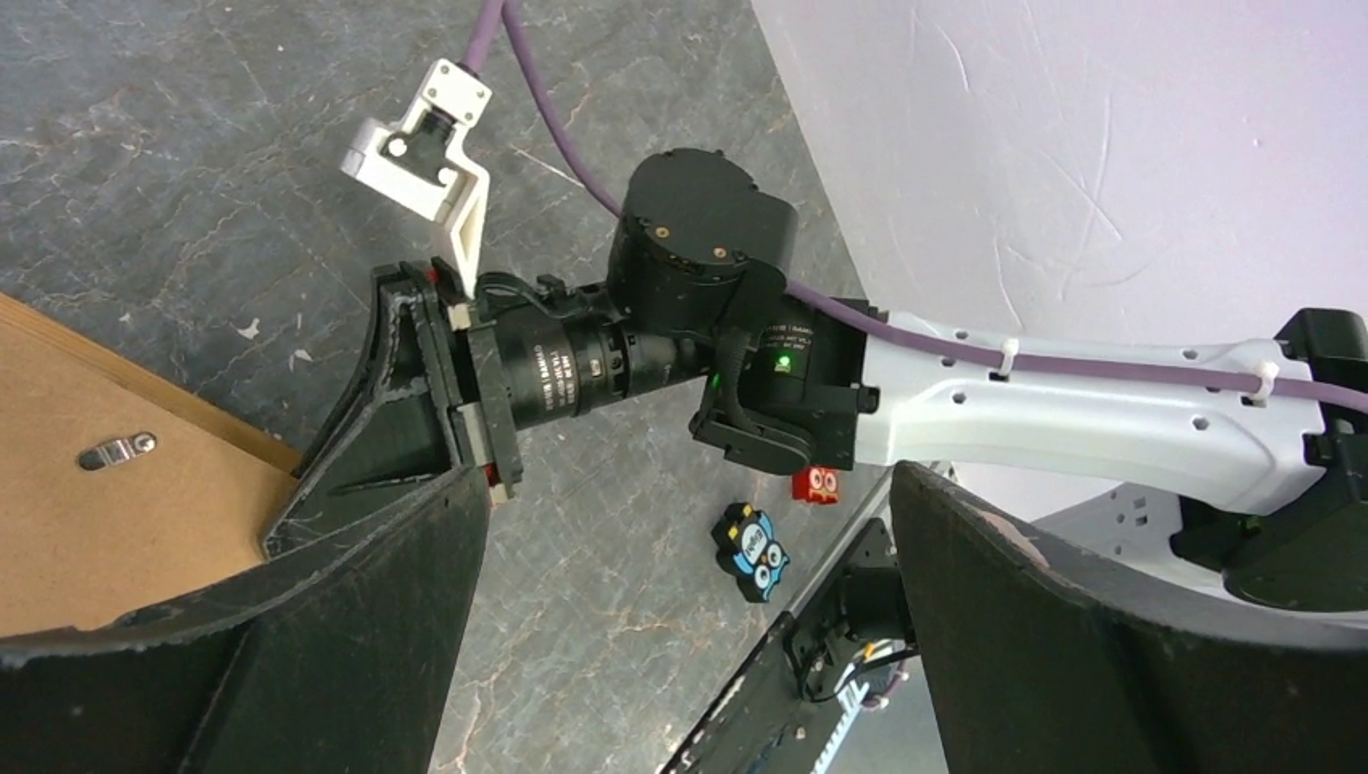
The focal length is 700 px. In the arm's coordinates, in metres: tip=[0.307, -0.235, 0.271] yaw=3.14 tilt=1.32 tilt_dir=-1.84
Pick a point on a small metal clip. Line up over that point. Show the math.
Small metal clip: at (107, 455)
Where the gripper would land: (293, 558)
Error right in the image ≈ -0.078 m
Error up in the image ≈ 0.032 m
Image right, in the arm's axes = (cos(yaw), sin(yaw)) = (cos(3.14), sin(3.14)) = (-1.000, 0.002)
Image up, in the arm's axes = (-sin(yaw), cos(yaw)) = (-0.002, -1.000)
Move = error right * image right + error up * image up = -0.078 * (-1.000, 0.002) + 0.032 * (-0.002, -1.000) = (0.078, -0.032) m
Target = tip + move = (0.307, -0.235) + (0.078, -0.032) = (0.385, -0.267) m
Length of the move = sqrt(0.078^2 + (-0.032)^2) = 0.084 m
Already lined up (within 0.02 m)? 0.084 >= 0.02, so no
